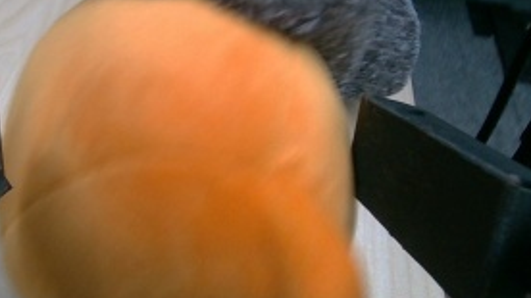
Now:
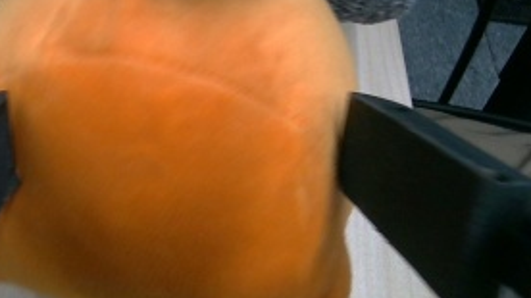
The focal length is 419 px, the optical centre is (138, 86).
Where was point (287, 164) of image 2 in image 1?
[303, 210]
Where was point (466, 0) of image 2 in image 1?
[490, 59]
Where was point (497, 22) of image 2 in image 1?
[524, 82]
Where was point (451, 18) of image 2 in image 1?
[474, 76]
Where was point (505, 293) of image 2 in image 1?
on the gripper
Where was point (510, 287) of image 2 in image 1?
on the gripper
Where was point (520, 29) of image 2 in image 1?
out of view
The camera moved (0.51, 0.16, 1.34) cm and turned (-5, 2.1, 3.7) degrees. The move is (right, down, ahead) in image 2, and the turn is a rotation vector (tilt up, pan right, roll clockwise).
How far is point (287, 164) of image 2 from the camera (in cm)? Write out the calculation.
Match in image 1: (303, 210)
Lens distortion: small
With the camera's turn undone = (303, 210) rotated by (5, -2.1, -3.7) degrees = (289, 160)
Disparity in y = 160 - 164 = -4 px, too small to triangulate
Estimated depth ≈ 8.0 cm
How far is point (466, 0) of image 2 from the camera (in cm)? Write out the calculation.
Match in image 1: (490, 59)
Lens distortion: small
With the camera's turn undone = (490, 59) rotated by (5, -2.1, -3.7) degrees = (465, 1)
Disparity in x = 465 - 466 = -1 px, too small to triangulate
Estimated depth ≈ 112.1 cm
